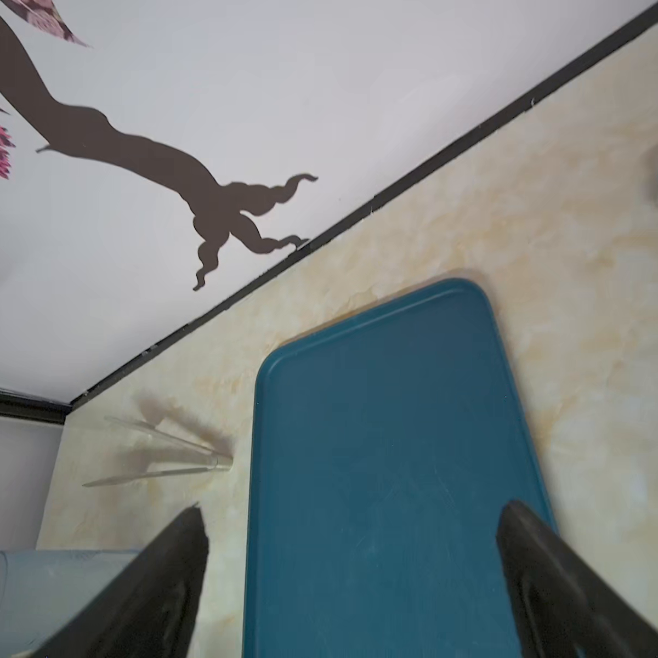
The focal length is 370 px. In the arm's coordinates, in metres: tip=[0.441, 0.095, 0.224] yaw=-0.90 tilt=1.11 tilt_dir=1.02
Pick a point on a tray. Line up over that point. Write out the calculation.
Tray: at (388, 400)
Where the gripper would land: (535, 545)
Offset right in the image ≈ -0.101 m
Offset up in the image ≈ 0.108 m
Image right, in the arm's axes = (cos(yaw), sin(yaw)) = (cos(-0.90), sin(-0.90)) = (0.622, -0.783)
Image up, in the arm's axes = (-sin(yaw), cos(yaw)) = (0.783, 0.622)
Move = offset right · image right + offset up · image up = -0.101 · (0.622, -0.783) + 0.108 · (0.783, 0.622) = (0.022, 0.146) m
Goal = tip + move = (0.441, 0.095) + (0.022, 0.146) = (0.463, 0.241) m
Distance to move = √(0.022² + 0.146²) = 0.148 m
Lined up to begin with (within 0.02 m)? 0.148 ≥ 0.02, so no
